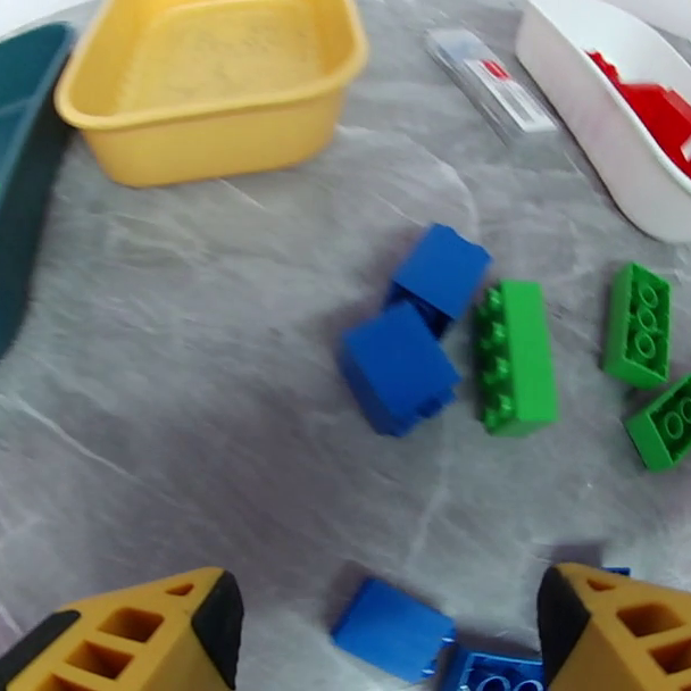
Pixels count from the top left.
To get the green lego at (638, 354) out of the picture by the shortest sideways route, do I slide it left or right? Right.
If I nudge the green lego at (638, 354) horizontally to increase its separation from the gripper, does it move right or left? Right.
When laying out callouts, which side of the green brick at (517, 390), left or right, is nearer the gripper? Left.
